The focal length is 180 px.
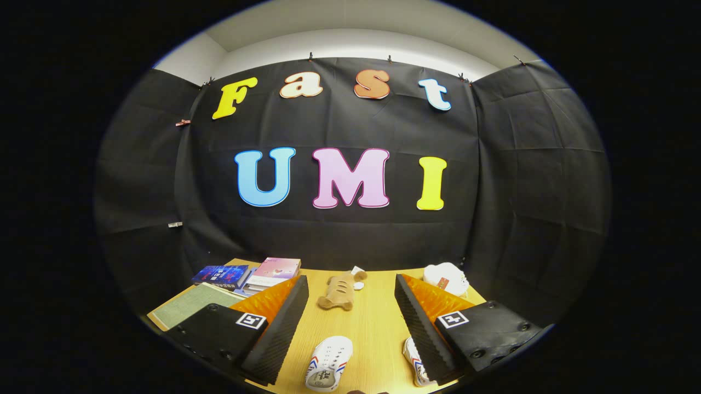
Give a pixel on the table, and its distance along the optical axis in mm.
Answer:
(378, 328), 393 mm

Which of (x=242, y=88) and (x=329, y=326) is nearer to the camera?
(x=329, y=326)

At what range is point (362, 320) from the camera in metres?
0.44

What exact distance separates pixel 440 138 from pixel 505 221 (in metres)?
0.64

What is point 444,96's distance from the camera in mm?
800

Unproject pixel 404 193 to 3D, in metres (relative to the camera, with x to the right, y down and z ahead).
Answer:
(0.238, -0.056, 0.856)

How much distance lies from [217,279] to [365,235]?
718 mm

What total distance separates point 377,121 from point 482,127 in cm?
68.6

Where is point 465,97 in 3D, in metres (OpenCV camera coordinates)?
(0.723, -0.806, 0.806)

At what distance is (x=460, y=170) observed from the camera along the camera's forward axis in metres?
0.87

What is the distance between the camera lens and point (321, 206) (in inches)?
32.48

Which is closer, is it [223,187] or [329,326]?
[329,326]

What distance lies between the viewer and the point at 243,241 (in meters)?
0.84

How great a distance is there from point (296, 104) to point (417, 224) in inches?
37.53

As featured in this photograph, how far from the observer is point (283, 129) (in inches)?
30.21

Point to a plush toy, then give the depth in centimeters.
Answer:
(337,293), 51.7 centimeters

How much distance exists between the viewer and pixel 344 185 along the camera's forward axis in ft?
2.70

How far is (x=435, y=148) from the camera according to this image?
33.20 inches

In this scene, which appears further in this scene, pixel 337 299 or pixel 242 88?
pixel 242 88
